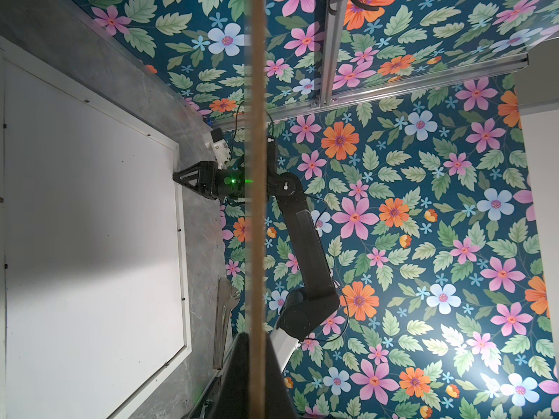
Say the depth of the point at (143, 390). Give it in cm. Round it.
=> 35 centimeters
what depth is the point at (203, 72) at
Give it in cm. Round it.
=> 56 centimeters
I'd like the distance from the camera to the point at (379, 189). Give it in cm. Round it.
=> 80 centimeters
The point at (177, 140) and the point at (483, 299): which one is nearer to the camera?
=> the point at (177, 140)
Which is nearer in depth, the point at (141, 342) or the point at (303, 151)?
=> the point at (141, 342)
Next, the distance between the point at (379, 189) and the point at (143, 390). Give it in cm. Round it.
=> 78 centimeters
